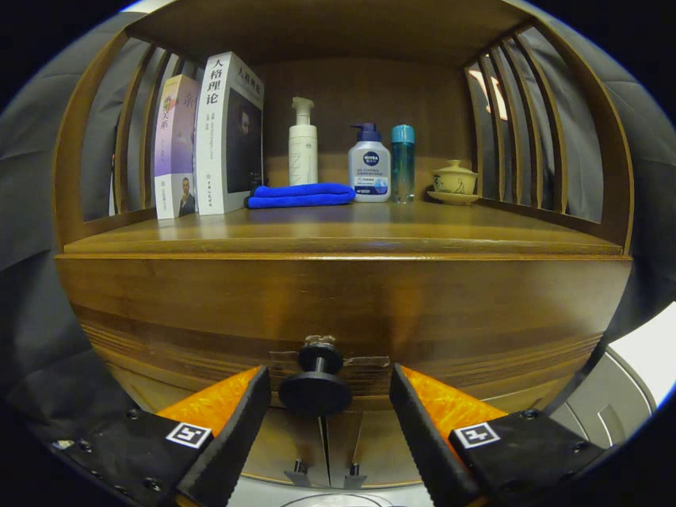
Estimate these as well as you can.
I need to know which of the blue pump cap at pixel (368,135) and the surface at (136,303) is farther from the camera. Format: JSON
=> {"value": "blue pump cap at pixel (368,135)"}
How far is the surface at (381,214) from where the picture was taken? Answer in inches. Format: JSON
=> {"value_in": 9.4}
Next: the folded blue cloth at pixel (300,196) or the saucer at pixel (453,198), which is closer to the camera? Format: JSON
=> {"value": "folded blue cloth"}
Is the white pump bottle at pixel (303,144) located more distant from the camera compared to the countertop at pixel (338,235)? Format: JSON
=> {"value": true}
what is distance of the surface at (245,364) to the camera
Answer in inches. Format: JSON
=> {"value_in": 6.2}
